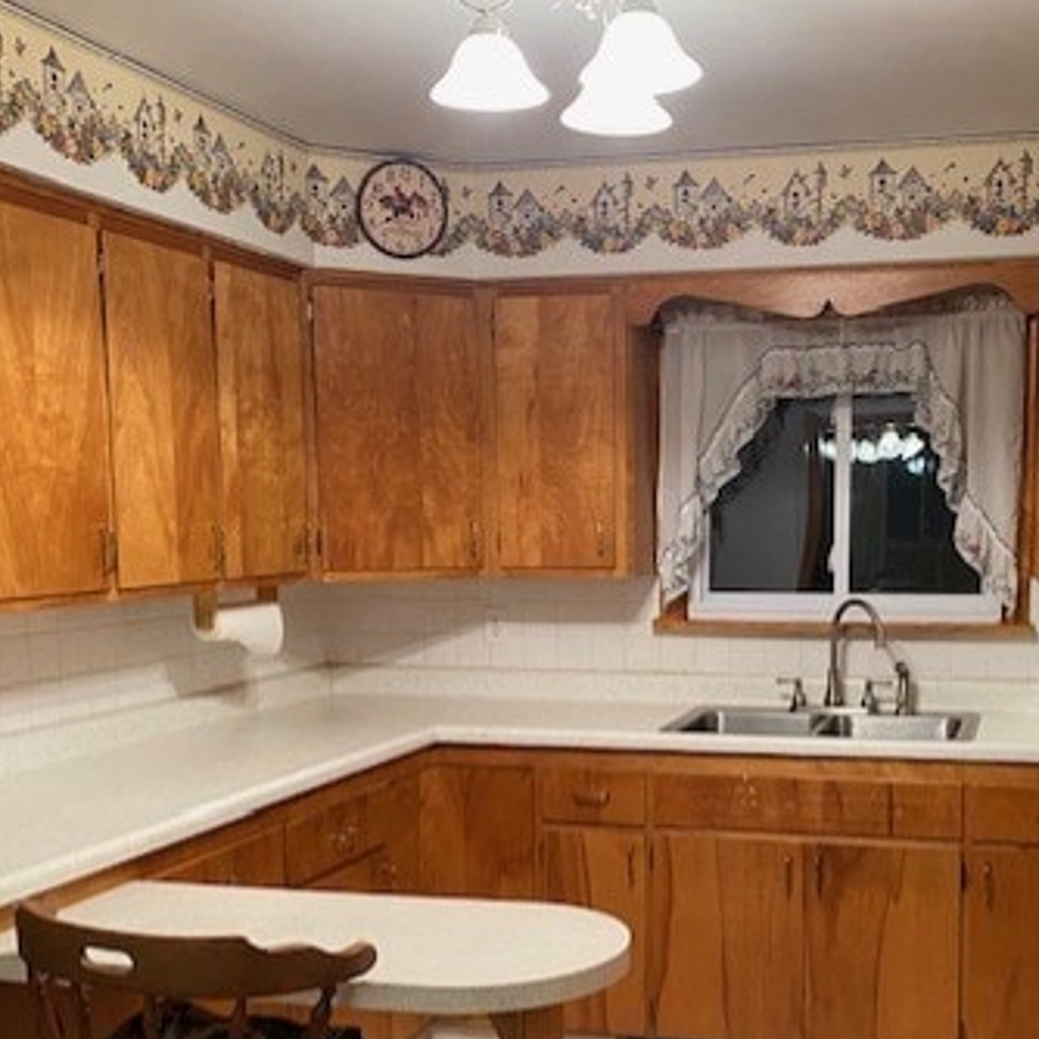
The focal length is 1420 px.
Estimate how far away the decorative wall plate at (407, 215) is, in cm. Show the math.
Opposite edges: (401, 158), (401, 261)
Physical size ≈ 28.5 cm
Size in pixels = 261 − 158 = 103 px
Depth = focal length × physical size ÷ size in pixels = 1420 × 28.5 ÷ 103 = 392.9 cm
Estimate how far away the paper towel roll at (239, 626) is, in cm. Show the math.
Opposite edges: (194, 629), (285, 629)
Physical size ≈ 24.5 cm
Size in pixels = 285 − 194 = 91 px
Depth = focal length × physical size ÷ size in pixels = 1420 × 24.5 ÷ 91 = 382.3 cm
